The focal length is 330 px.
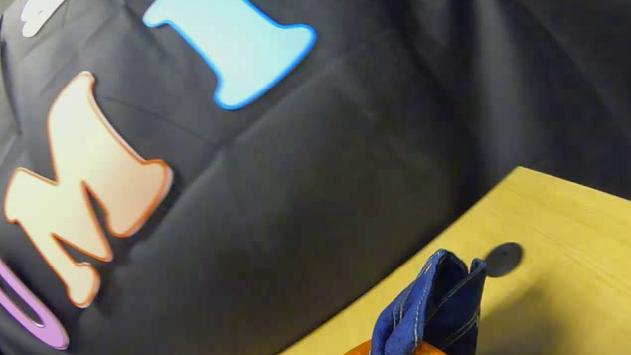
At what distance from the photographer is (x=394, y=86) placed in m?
0.46

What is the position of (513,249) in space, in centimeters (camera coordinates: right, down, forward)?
(22.3, 9.2, 30.9)

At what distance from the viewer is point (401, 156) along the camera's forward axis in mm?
473

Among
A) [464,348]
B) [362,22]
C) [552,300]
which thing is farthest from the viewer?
[362,22]

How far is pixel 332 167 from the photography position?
0.46m

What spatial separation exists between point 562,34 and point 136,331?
1034 mm

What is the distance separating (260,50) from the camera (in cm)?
43.4

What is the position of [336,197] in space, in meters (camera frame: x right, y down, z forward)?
(0.030, 0.033, 0.468)

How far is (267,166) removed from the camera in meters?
0.45

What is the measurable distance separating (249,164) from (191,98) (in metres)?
0.14

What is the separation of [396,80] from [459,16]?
190 millimetres

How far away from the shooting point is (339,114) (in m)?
0.46

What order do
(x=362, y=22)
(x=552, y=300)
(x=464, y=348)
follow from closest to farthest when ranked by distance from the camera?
(x=464, y=348)
(x=552, y=300)
(x=362, y=22)

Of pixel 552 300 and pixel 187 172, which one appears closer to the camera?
pixel 552 300

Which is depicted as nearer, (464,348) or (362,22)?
(464,348)

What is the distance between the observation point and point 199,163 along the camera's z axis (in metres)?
0.45

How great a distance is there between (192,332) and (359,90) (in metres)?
0.55

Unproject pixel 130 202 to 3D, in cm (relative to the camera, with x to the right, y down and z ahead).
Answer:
(-30.1, 3.7, 45.3)

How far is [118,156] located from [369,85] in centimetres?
40.9

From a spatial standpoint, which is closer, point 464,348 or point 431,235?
point 464,348

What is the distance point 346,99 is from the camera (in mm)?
453

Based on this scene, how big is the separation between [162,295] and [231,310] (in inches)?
5.06

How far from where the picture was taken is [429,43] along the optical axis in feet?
1.50
